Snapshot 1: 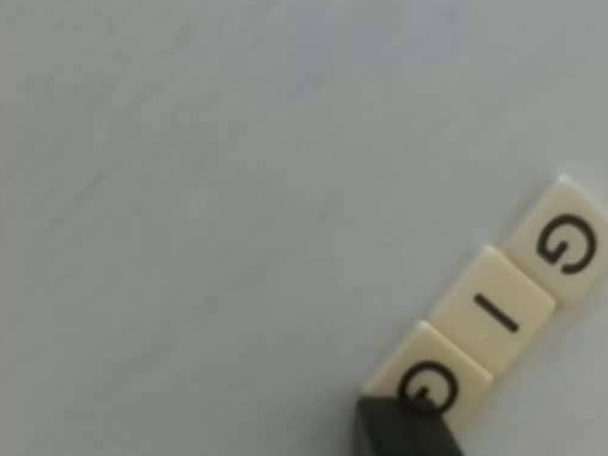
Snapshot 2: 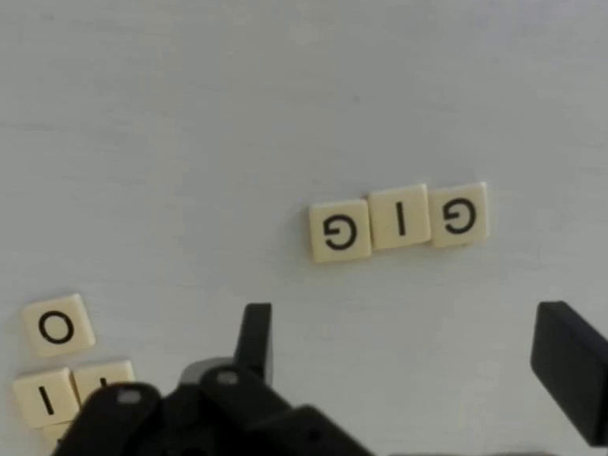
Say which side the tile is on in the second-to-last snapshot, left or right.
right

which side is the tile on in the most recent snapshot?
left

